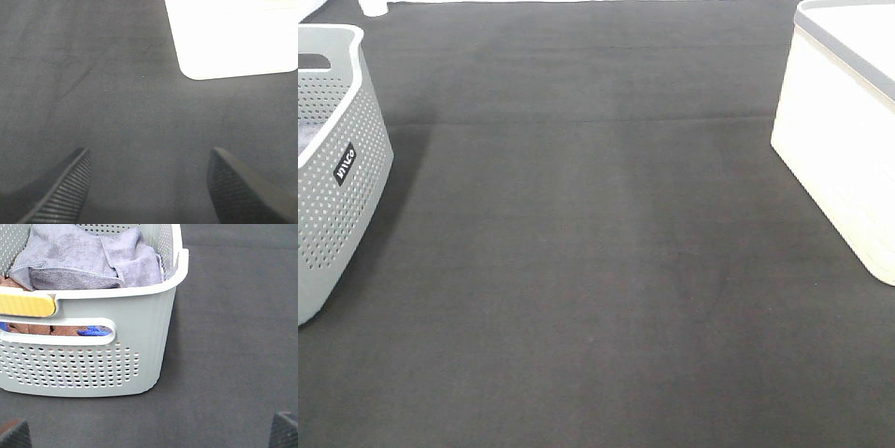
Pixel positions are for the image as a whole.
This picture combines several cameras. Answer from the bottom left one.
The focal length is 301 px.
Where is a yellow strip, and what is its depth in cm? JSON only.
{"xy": [3, 300], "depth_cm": 25.9}
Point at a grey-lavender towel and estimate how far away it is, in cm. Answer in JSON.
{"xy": [85, 258], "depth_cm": 51.2}
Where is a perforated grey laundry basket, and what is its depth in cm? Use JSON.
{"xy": [77, 366], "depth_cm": 34.6}
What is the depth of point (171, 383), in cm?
43.7
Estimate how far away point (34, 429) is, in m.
0.384
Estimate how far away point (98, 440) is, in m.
0.378
